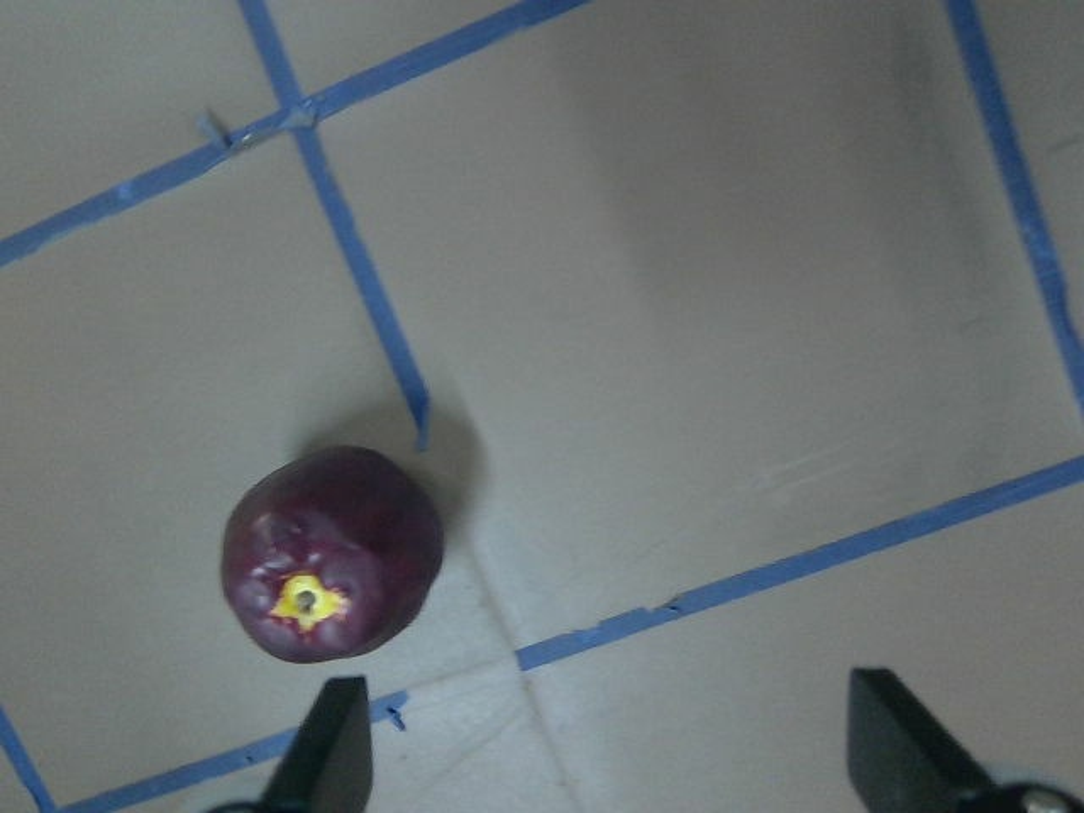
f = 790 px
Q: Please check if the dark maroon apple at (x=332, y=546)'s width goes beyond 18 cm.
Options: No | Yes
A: No
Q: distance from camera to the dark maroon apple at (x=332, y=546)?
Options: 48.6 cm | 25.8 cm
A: 25.8 cm
